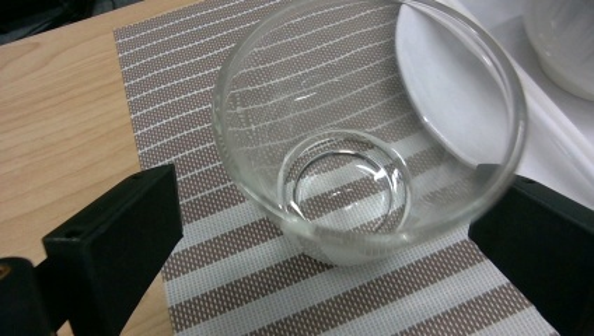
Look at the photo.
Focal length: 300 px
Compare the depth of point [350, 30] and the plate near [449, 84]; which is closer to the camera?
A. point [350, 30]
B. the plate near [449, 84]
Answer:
B.
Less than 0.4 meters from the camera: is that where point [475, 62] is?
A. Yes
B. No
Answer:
A.
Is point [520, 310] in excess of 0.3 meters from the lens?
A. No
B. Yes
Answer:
A.
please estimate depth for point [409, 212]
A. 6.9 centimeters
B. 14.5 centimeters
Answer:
B.
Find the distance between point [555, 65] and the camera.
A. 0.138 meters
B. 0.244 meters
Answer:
A.
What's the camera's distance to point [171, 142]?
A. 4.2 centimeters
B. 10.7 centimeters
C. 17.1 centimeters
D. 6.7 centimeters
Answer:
C.
